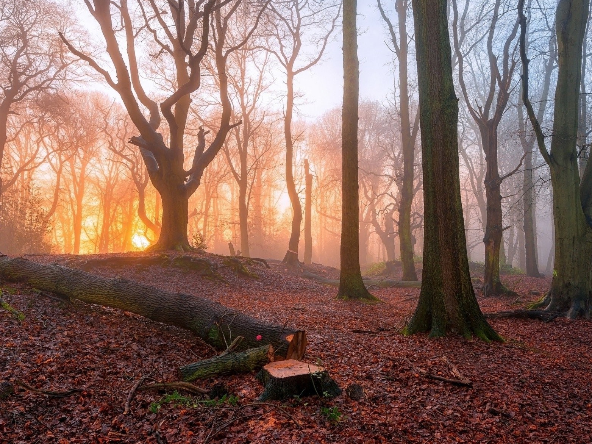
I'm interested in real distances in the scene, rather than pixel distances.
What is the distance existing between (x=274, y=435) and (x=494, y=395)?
7.47ft

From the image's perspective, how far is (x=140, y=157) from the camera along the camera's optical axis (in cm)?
2459

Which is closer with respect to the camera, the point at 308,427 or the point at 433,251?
the point at 308,427

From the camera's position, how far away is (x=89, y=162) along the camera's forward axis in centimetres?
3113

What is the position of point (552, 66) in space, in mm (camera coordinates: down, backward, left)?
(-7356, -18468, -12151)

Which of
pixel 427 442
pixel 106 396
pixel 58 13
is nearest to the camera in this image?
pixel 427 442

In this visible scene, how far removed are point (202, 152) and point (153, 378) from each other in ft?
33.8

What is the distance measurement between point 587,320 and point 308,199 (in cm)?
1726

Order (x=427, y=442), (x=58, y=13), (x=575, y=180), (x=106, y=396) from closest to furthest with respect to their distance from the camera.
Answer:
(x=427, y=442) → (x=106, y=396) → (x=575, y=180) → (x=58, y=13)

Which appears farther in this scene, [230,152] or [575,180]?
[230,152]

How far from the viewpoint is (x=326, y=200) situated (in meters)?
38.7

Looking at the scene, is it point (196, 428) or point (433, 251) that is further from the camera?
point (433, 251)

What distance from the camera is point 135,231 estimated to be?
1307 inches

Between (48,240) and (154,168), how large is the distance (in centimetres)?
1243

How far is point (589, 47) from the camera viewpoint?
59.8 ft

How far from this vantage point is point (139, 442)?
3.43 meters

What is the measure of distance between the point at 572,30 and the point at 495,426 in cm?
861

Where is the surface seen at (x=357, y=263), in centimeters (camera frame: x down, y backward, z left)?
(101, -982, -152)

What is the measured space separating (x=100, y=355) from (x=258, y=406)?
236cm

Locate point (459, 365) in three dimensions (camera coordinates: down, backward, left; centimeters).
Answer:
(172, -473, -195)

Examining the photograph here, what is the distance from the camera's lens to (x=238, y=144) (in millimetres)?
21436

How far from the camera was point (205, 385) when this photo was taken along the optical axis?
441 cm

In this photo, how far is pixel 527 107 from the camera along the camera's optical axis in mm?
7854
